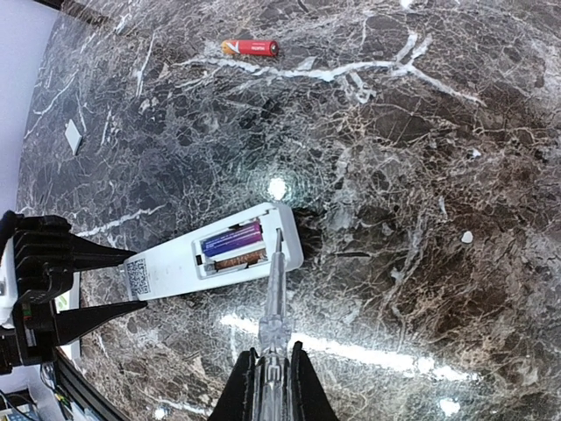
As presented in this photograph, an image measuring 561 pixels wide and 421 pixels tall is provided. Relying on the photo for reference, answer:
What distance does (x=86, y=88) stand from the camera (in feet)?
1.043

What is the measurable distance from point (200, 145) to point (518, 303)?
217mm

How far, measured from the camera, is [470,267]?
12.0 centimetres

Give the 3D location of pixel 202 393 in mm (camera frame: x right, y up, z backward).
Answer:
(-54, -141, -198)

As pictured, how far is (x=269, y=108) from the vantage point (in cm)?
17.9

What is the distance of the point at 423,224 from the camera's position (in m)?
0.133

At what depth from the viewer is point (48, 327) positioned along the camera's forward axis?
5.53 inches

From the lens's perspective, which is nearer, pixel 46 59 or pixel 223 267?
pixel 223 267

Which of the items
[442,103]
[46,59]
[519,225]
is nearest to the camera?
[519,225]

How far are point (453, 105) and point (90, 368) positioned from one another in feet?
1.433

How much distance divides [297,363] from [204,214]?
140mm

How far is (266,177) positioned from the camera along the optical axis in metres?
0.178

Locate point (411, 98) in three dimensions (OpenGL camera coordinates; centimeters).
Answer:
(7.2, 5.8, -13.7)

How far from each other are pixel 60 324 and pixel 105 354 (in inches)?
6.05

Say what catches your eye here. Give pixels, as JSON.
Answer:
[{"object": "clear-handled probe", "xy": [273, 290]}]

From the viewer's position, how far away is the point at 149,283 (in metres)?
0.195

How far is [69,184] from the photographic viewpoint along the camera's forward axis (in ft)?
1.048

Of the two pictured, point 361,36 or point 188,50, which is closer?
point 361,36
